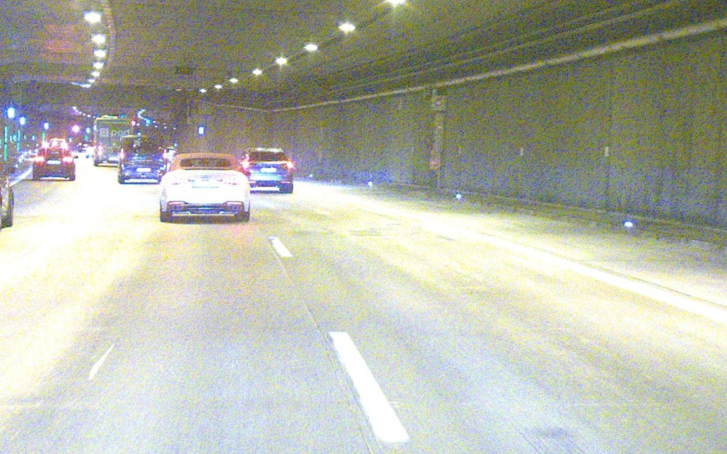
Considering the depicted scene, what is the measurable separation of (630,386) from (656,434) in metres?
2.00

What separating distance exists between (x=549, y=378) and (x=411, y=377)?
0.91m

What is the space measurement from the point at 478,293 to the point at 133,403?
357 inches

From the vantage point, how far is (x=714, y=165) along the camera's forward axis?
116 ft

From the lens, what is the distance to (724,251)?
29371mm

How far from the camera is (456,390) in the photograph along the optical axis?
12549mm

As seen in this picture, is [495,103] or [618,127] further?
[495,103]

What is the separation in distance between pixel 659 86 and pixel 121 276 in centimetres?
1941

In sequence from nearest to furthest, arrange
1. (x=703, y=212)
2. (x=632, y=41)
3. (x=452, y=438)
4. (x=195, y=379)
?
(x=452, y=438) → (x=195, y=379) → (x=703, y=212) → (x=632, y=41)

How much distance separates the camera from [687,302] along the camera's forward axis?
19.7 metres

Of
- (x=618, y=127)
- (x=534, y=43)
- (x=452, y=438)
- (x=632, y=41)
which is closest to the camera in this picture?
(x=452, y=438)

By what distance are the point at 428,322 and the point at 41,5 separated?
40.0m

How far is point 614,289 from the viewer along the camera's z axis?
21.5 metres

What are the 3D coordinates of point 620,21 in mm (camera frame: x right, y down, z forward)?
(5153, -4105, 40659)

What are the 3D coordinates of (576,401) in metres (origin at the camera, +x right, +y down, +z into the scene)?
(1.27, 1.03, 12.12)

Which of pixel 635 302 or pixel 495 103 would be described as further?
pixel 495 103

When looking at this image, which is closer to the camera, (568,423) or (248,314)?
(568,423)

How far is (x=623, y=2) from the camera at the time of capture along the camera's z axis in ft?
144

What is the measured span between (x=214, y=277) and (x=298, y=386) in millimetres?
10462

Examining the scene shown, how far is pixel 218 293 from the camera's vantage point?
2018cm

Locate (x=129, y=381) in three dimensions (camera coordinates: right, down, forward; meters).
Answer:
(-1.49, 0.98, 12.95)

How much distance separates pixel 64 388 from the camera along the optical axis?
491 inches

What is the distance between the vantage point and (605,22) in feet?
143
